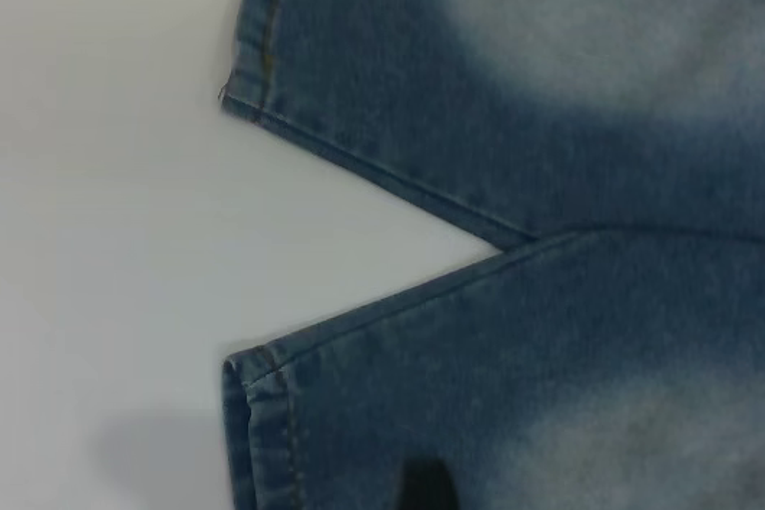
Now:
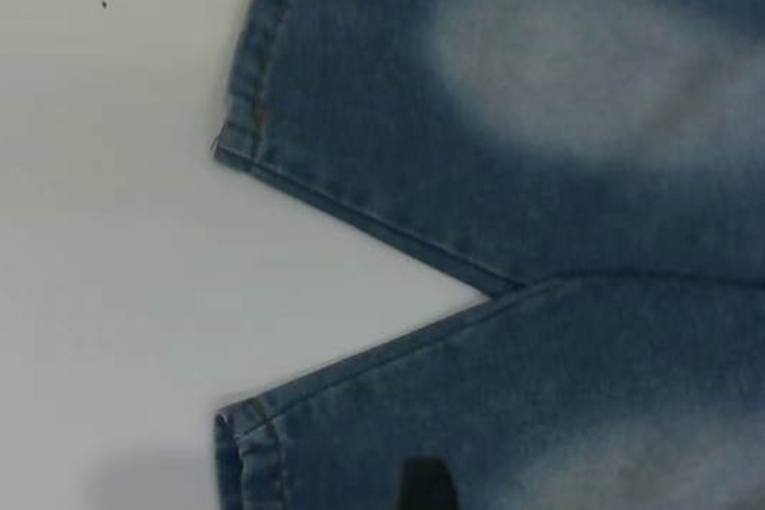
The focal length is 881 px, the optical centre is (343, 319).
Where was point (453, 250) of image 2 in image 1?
[466, 202]
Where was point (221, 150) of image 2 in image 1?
[229, 99]
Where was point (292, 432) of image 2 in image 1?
[301, 381]
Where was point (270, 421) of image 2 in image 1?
[279, 369]
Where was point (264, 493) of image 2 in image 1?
[272, 441]
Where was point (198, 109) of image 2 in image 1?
[209, 55]
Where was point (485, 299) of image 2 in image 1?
[498, 252]
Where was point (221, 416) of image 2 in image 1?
[230, 363]
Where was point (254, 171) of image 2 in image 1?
[263, 121]
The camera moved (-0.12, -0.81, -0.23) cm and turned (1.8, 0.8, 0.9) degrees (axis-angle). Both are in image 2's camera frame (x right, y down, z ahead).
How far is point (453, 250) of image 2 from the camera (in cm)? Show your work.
Match in image 1: (466, 202)
Lens distortion: small
With the camera's turn undone = (466, 202) rotated by (-1.8, -0.8, -0.9) degrees = (451, 228)
Parallax in y = 228 - 250 = -22 px
Pixels from centre = 228 - 319 = -91 px
Depth = (focal length · move down - pixels from centre · move ahead) / parallax = (881 · (-0.81) - (-91) · (-0.23)) / (-22) = (-713.61 - 20.93) / (-22) = -734.54 / (-22) = 33.4 cm
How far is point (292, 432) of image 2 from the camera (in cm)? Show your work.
Match in image 1: (301, 381)
Lens distortion: small
With the camera's turn undone = (301, 381) rotated by (-1.8, -0.8, -0.9) degrees = (290, 410)
Parallax in y = 410 - 432 = -22 px
Pixels from centre = 410 - 319 = 91 px
Depth = (focal length · move down - pixels from centre · move ahead) / parallax = (881 · (-0.81) - 91 · (-0.23)) / (-22) = (-713.61 - (-20.93)) / (-22) = -692.68 / (-22) = 31.5 cm
